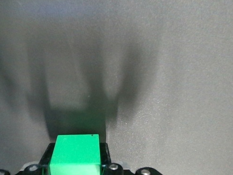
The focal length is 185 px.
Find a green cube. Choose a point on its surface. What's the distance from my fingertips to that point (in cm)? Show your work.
Where the fingertips would meet: at (78, 161), depth ≈ 16.4 cm
Green cube: at (75, 166), depth ≈ 11.7 cm
Forward = object depth − fingertip depth = 11.7 − 16.4 = -4.7 cm
Right of the fingertips ≈ 0.1 cm
Down from the fingertips ≈ -1.5 cm
Total distance = √(forward² + right² + down²) = √((-4.7)² + 0.1² + (-1.5)²) = 4.9 cm
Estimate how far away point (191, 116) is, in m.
0.143
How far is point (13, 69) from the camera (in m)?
0.143
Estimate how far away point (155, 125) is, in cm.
14.9
